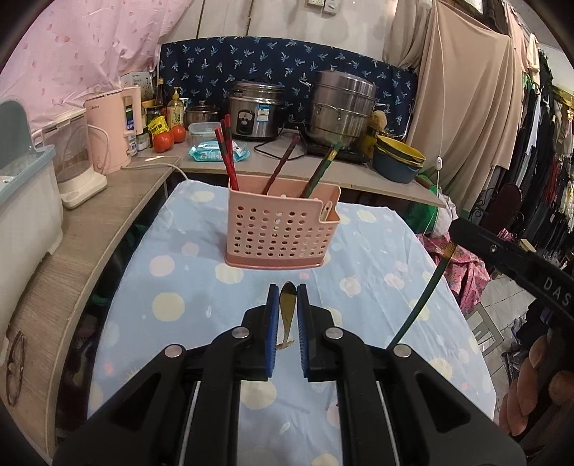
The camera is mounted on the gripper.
[INFO] deeper of point (319, 395) and point (116, 224): Point (116, 224).
[INFO] distance from camera to point (291, 214): 13in.
[INFO] straight-line distance point (291, 214) to point (116, 224): 13in.
[INFO] viewer distance to point (142, 270): 13in.
[INFO] true distance point (453, 171) to point (319, 395): 59in.
[INFO] more distant of point (288, 415) / point (175, 255): Point (175, 255).
